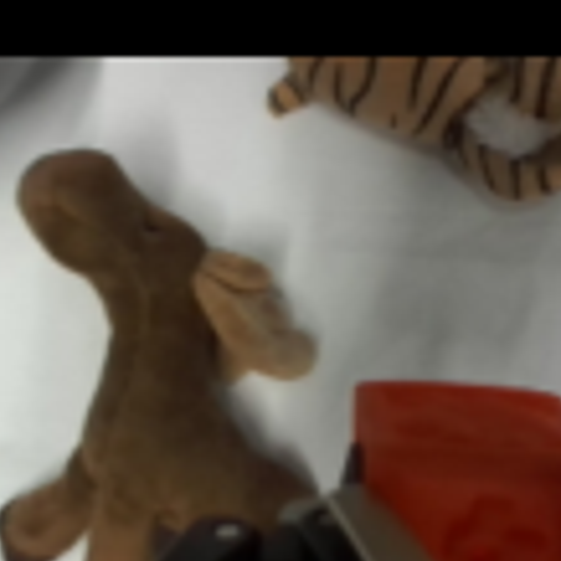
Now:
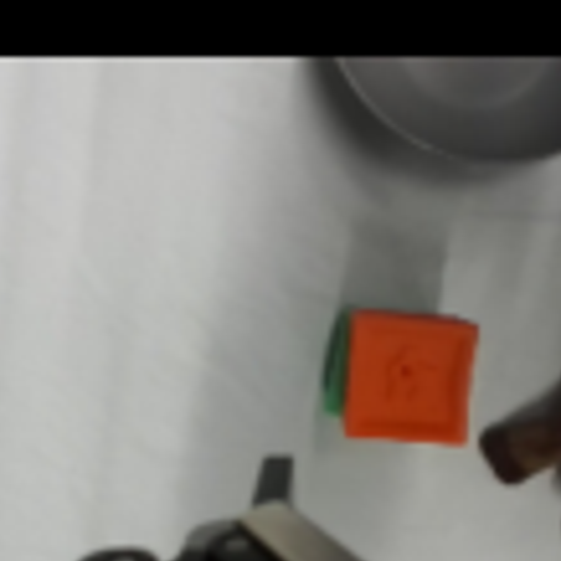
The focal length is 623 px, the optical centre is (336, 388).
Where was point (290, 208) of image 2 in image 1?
out of view
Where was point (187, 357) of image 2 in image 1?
out of view
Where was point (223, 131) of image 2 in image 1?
out of view
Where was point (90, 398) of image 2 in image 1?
out of view
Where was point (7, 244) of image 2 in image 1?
out of view
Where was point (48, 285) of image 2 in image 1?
out of view
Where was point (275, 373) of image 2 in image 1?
out of view
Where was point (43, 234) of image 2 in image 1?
out of view
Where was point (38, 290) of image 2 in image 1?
out of view
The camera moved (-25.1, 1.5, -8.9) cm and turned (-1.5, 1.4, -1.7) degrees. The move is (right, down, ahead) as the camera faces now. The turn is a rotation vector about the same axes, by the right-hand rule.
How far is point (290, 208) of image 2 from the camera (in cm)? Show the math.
Match in image 1: out of view, so can't triangulate
Estimated depth: about 35.3 cm
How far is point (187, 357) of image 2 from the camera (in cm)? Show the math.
Match in image 1: out of view, so can't triangulate
Estimated depth: about 36.7 cm
